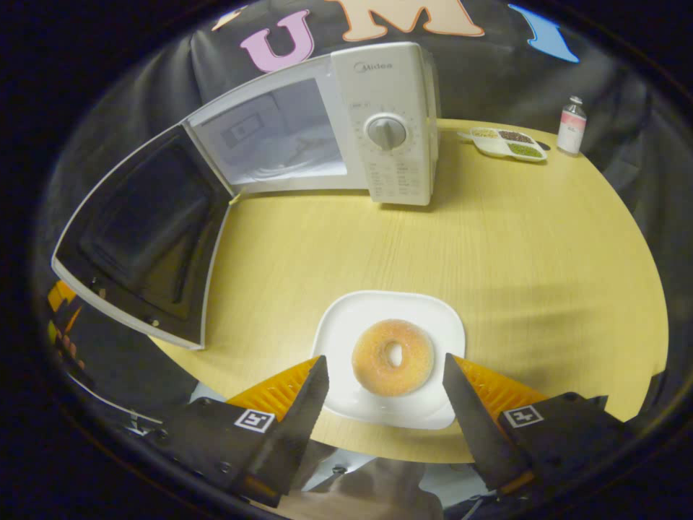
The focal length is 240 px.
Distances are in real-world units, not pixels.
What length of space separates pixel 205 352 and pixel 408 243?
0.32m

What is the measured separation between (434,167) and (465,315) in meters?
0.23

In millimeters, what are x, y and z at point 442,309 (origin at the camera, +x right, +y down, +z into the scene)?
(88, 53, 198)

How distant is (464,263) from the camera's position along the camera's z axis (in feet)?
0.74

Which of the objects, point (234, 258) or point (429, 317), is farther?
point (234, 258)

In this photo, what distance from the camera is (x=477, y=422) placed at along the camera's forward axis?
65mm

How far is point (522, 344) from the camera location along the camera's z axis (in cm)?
15.4

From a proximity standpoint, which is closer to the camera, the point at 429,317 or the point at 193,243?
the point at 429,317

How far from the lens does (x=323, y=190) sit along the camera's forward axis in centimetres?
37.2

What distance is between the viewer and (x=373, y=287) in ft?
0.79

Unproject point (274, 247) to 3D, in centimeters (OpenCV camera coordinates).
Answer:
(-10.5, -2.1, 32.4)

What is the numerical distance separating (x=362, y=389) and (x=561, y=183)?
462 millimetres

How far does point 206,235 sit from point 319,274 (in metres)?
0.23

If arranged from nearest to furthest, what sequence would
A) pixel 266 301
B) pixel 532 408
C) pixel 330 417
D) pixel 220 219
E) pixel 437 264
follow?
pixel 532 408 < pixel 330 417 < pixel 437 264 < pixel 266 301 < pixel 220 219

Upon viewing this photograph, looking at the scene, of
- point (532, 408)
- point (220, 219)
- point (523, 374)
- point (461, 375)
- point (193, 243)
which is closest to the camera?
point (532, 408)

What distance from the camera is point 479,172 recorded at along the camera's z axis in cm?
30.7

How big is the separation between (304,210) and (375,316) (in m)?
0.22

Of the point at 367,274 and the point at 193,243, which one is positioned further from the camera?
the point at 193,243

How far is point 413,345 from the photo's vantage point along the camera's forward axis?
0.17 meters

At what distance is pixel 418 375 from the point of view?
0.16 metres

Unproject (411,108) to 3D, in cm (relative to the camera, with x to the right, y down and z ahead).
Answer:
(5.3, -16.1, 16.4)

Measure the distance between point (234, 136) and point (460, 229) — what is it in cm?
44.2

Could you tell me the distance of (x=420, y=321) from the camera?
7.84 inches
